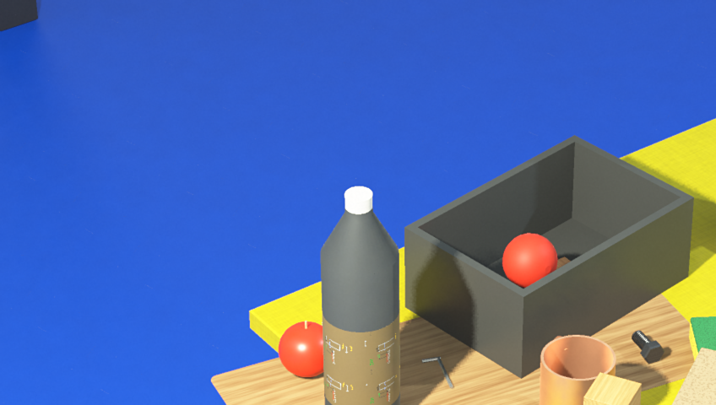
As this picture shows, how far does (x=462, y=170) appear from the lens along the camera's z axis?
4.631 metres

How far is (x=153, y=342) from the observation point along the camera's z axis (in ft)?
13.805

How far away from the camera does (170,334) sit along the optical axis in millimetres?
4225

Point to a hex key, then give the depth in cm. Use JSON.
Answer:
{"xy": [442, 367], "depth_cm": 299.3}

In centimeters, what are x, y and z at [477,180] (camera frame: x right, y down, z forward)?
(21.9, -3.9, 460.2)

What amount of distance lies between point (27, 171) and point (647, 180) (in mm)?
1818

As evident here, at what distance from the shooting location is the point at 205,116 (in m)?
4.802

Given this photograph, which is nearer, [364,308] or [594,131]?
[364,308]

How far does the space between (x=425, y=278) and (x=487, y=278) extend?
0.116 metres

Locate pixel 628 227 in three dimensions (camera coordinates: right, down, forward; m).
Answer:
(0.342, 0.032, 3.176)

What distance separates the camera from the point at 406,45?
501.7cm

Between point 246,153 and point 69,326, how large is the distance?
60.6cm

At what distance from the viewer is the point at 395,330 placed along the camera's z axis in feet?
9.279

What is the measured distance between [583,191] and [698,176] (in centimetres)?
20.4

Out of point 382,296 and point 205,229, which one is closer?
point 382,296

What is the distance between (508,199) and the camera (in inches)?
123.64

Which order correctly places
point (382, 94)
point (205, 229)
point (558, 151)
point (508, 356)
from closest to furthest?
point (508, 356) < point (558, 151) < point (205, 229) < point (382, 94)

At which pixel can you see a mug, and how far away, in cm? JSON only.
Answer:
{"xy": [572, 368], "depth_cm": 289.7}

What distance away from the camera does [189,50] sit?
5014 mm
